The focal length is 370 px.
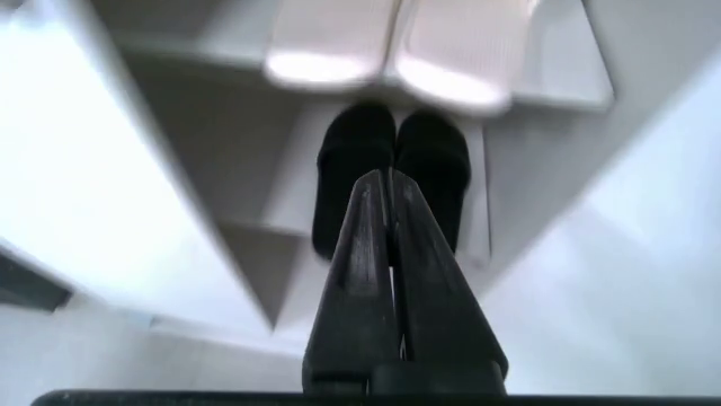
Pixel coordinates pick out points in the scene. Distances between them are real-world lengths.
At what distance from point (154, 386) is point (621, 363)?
93.7cm

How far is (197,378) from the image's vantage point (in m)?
0.731

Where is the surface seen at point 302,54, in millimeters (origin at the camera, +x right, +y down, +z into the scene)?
(-39, -103, 256)

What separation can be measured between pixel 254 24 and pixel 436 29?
0.141m

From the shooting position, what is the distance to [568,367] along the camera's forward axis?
2.456ft

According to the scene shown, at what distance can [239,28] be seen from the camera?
0.934ft

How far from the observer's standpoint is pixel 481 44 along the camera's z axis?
0.831ft

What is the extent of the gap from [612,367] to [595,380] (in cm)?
4.5

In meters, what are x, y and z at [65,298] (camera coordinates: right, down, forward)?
(-0.632, 0.208, 0.785)

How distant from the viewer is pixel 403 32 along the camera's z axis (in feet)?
0.851

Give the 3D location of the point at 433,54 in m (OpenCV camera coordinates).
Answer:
(0.050, -0.099, 0.247)

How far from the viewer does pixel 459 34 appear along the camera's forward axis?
0.256 metres

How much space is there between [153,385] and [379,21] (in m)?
0.792

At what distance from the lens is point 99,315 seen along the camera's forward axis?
2.586 feet

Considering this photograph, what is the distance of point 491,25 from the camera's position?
260mm

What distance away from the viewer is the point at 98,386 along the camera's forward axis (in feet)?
2.355
